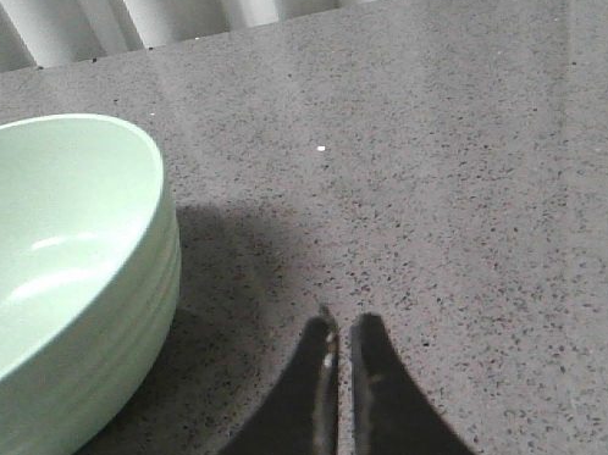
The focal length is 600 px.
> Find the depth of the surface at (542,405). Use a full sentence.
The estimated depth of the surface at (542,405) from the camera is 233 millimetres.
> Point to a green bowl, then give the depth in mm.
(45,283), 342 millimetres
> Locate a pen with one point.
I'd need a view that shows the pen, and this one doesn't.
